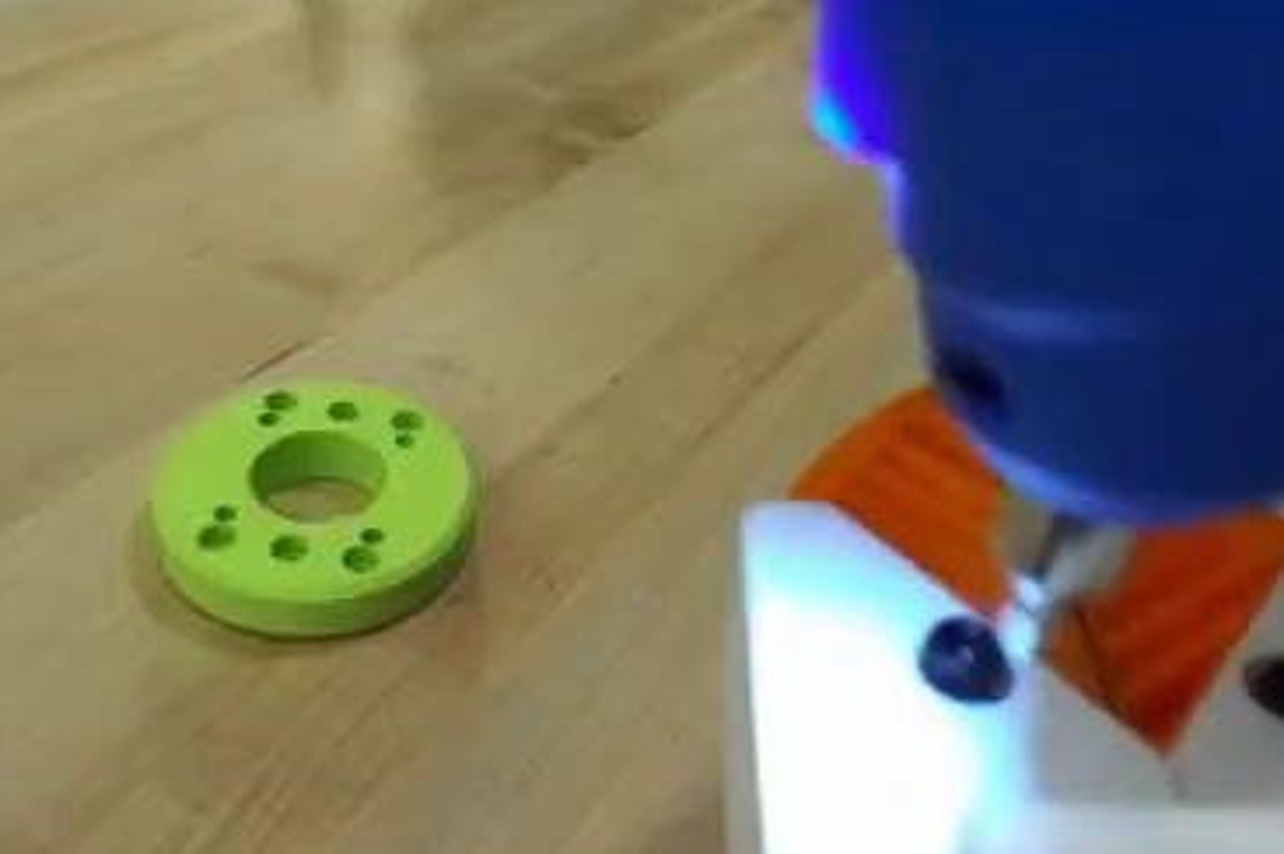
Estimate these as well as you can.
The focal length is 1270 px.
Query: Compared to 0.18 metres, is the lime-green disc @ <288, 575> wider? (Y/N)
Result: N.
Query: Give me the depth of the lime-green disc @ <288, 575>. Answer in meters.
Result: 0.334
